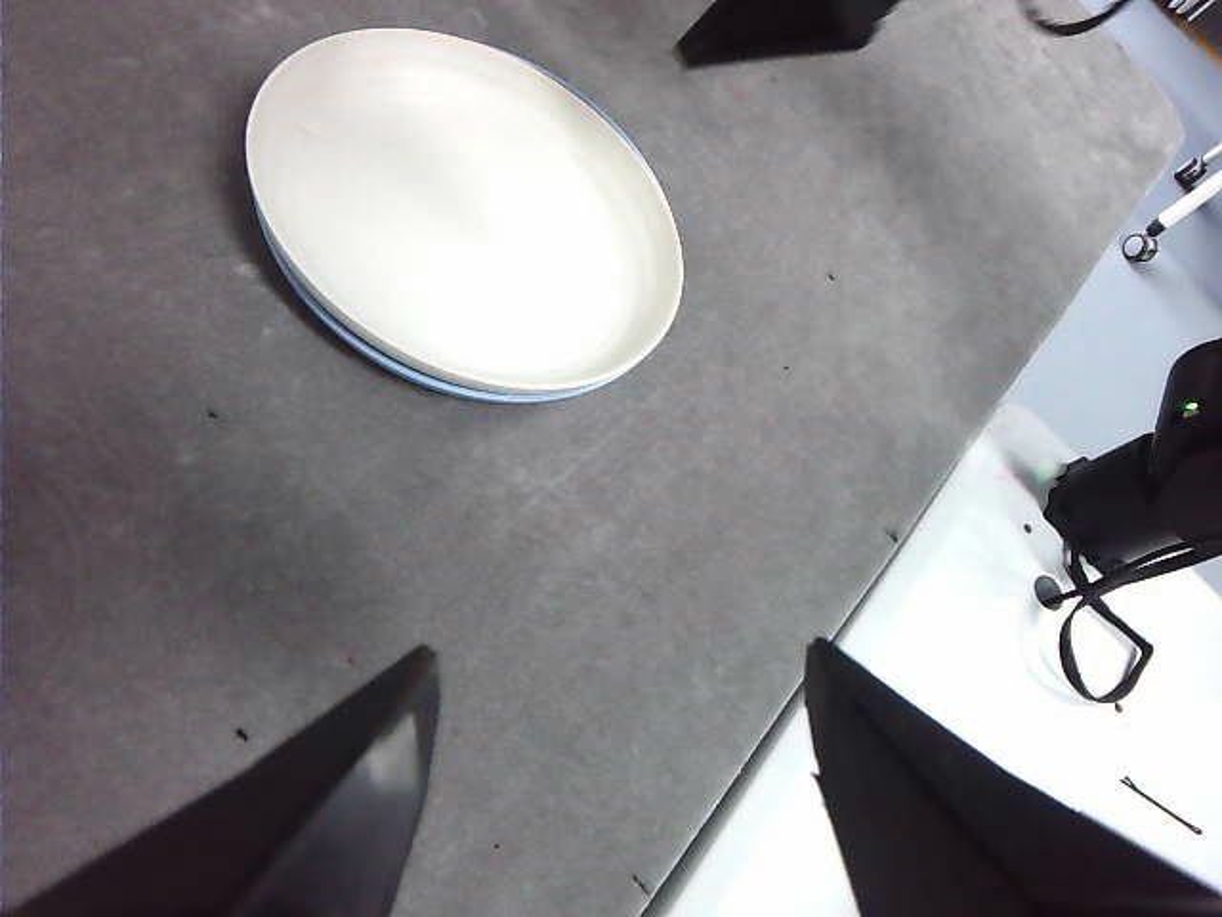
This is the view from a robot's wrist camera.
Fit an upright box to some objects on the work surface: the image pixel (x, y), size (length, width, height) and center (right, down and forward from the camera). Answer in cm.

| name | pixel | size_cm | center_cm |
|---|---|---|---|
| white plate | [451, 203] | [19.5, 18.3, 2.8] | [-6.0, -11.6, 41.6] |

